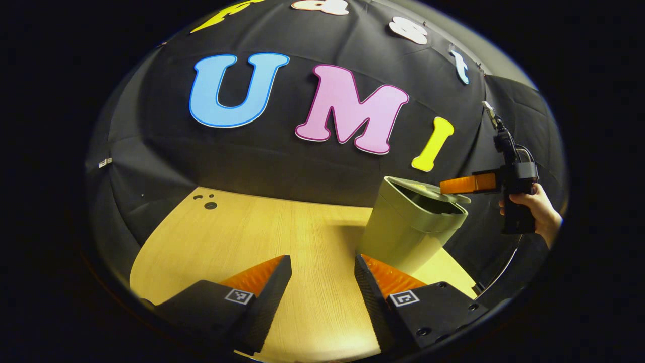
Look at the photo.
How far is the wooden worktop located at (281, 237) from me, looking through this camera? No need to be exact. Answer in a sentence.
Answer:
Judging by eye, the wooden worktop located at (281, 237) is 463 millimeters from the camera.
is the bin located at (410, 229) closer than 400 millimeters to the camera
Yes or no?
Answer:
yes
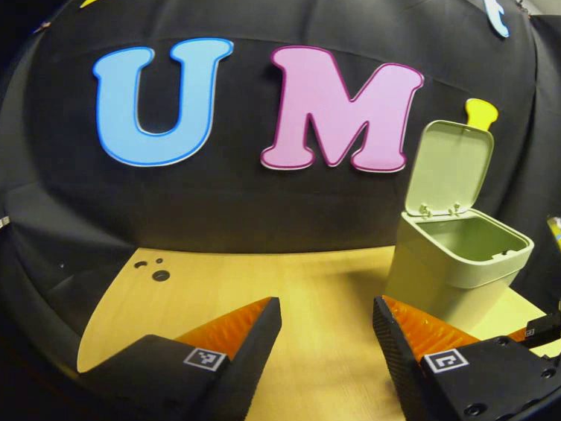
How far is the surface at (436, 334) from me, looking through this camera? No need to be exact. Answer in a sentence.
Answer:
Judging by eye, the surface at (436, 334) is 82 millimeters from the camera.
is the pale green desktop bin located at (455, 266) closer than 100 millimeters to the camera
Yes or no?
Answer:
no
